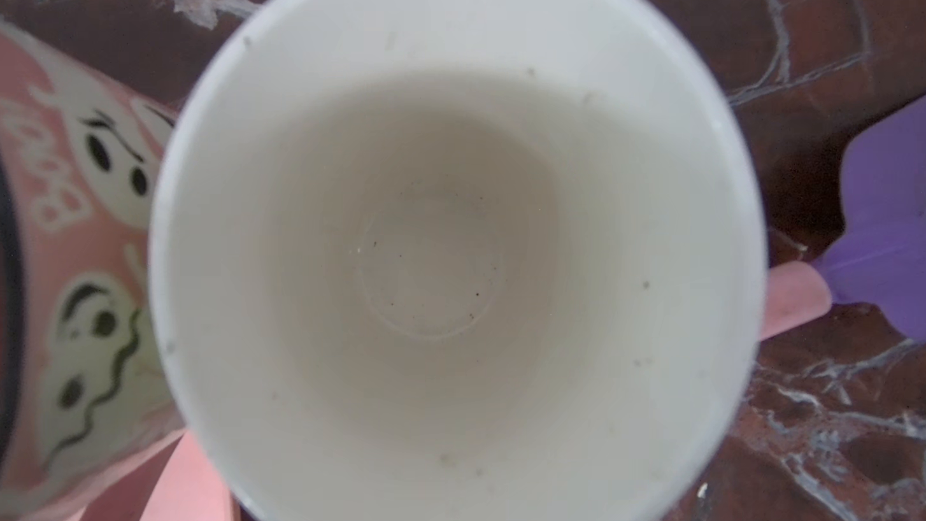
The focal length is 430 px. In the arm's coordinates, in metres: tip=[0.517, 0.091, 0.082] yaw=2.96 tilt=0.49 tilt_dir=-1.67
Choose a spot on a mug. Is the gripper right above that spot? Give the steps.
Mug: pixel (48, 185)
Going straight down, the gripper lands at: (432, 400)
Error right in the picture ≈ -0.043 m
Error up in the picture ≈ 0.057 m
Picture right, in the arm's axes = (cos(yaw), sin(yaw)) = (cos(2.96), sin(2.96)) = (-0.984, 0.181)
Picture up, in the arm's axes = (-sin(yaw), cos(yaw)) = (-0.181, -0.984)
Move = error right × picture right + error up × picture up = -0.043 × (-0.984, 0.181) + 0.057 × (-0.181, -0.984) = (0.032, -0.064) m
New position = tip + move = (0.517, 0.091) + (0.032, -0.064) = (0.549, 0.027) m
Distance to move = √(0.032² + (-0.064)²) = 0.072 m
Lined up (within 0.02 m)? 0.072 ≥ 0.02, so no
